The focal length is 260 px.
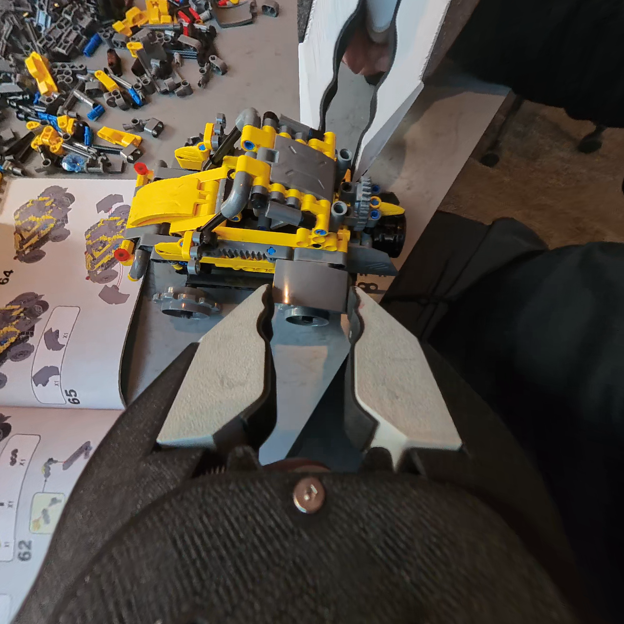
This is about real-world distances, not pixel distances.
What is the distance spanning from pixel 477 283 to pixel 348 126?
0.216m

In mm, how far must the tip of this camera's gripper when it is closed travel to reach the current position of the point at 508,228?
330

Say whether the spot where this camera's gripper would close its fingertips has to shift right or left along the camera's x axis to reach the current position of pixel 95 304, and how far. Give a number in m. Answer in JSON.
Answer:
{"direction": "left", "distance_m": 0.156}

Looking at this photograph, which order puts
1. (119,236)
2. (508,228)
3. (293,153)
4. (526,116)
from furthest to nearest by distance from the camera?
(526,116), (508,228), (119,236), (293,153)

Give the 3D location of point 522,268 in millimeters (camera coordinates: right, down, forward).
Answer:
(205, -42, 254)

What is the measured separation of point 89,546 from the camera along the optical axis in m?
0.046

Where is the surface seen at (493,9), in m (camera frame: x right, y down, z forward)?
(0.138, -0.230, 0.199)

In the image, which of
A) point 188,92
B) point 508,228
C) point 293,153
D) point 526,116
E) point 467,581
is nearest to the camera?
point 467,581

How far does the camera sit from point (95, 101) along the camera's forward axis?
230 mm

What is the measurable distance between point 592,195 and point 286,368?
1.412 m

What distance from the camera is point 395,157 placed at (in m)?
0.227

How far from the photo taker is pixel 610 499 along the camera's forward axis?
131 millimetres

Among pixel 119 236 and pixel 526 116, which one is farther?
pixel 526 116

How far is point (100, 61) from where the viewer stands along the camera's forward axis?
24.6cm

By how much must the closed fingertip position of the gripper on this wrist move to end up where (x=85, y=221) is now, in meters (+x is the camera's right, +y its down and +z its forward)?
(-0.183, -0.059, 0.060)

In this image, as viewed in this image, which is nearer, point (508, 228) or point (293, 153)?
point (293, 153)

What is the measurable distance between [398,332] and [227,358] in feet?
0.201

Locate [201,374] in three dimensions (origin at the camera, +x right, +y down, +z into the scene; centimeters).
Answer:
(-3.4, 1.9, 8.0)

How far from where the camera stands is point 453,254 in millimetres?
329

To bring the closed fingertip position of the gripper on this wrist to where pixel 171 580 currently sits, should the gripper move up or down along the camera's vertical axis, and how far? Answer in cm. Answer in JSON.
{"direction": "down", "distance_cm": 5.6}

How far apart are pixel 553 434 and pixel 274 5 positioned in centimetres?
42.4

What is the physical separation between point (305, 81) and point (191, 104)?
14.5 centimetres

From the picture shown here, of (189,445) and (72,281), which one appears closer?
(189,445)

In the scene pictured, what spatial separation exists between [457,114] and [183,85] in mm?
247

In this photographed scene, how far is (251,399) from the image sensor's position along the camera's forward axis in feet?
0.238

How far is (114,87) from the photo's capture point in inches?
9.17

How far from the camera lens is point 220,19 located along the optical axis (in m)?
0.255
